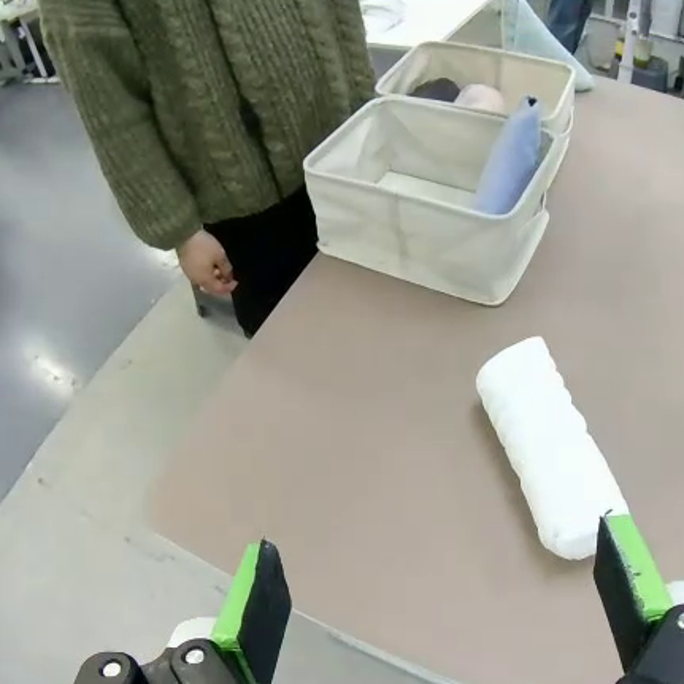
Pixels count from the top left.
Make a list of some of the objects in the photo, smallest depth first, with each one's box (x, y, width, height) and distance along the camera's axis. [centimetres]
white rolled towel: [476, 338, 152, 222], 49.3 cm
beige fabric storage basket: [305, 97, 263, 208], 64.4 cm
light blue cloth: [473, 97, 68, 117], 65.9 cm
beige fabric storage basket: [378, 43, 198, 90], 87.4 cm

